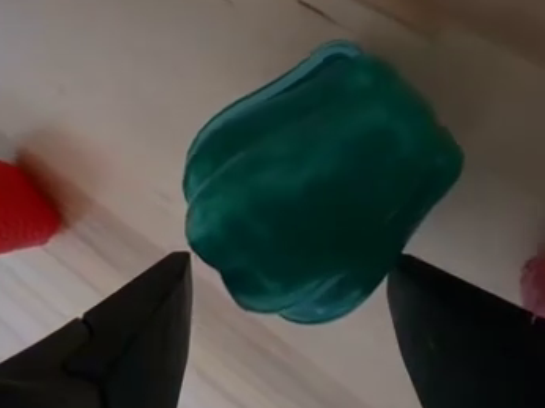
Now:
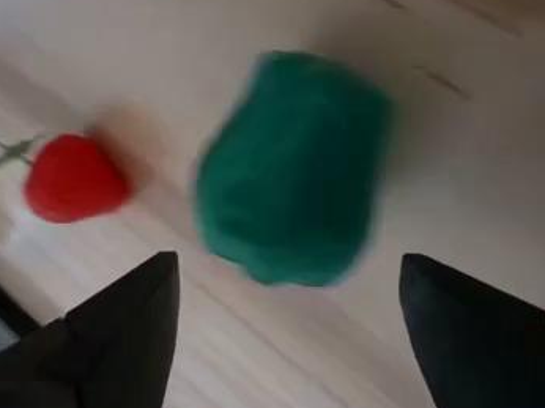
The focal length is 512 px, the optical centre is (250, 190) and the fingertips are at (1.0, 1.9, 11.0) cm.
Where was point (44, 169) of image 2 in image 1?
out of view
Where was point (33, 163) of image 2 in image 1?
out of view
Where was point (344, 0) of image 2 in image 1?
[278, 13]
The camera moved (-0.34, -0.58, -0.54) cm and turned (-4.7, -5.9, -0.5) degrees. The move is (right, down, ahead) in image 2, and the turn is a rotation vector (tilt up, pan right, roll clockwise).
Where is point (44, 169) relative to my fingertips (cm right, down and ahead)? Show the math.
Match in image 1: out of view, so can't triangulate
Depth by eye ≈ 20.2 cm
Right of the camera = (x - centre x) * depth / focal length = (44 - 250) * 20.2 / 512 = -8.1 cm
Down from the camera = (y - centre y) * depth / focal length = (169 - 190) * 20.2 / 512 = -0.8 cm
From the fingertips = (right, down, depth) - fingertips = (-8.1, -0.8, 20.2) - (1.0, 1.9, 11.0) = (-9.1, -2.7, 9.2) cm
Between the fingers? no
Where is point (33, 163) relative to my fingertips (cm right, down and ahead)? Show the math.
Match in image 1: out of view, so can't triangulate
Depth by eye ≈ 20.4 cm
Right of the camera = (x - centre x) * depth / focal length = (33 - 250) * 20.4 / 512 = -8.6 cm
Down from the camera = (y - centre y) * depth / focal length = (163 - 190) * 20.4 / 512 = -1.1 cm
From the fingertips = (right, down, depth) - fingertips = (-8.6, -1.1, 20.4) - (1.0, 1.9, 11.0) = (-9.6, -3.0, 9.4) cm
Between the fingers? no
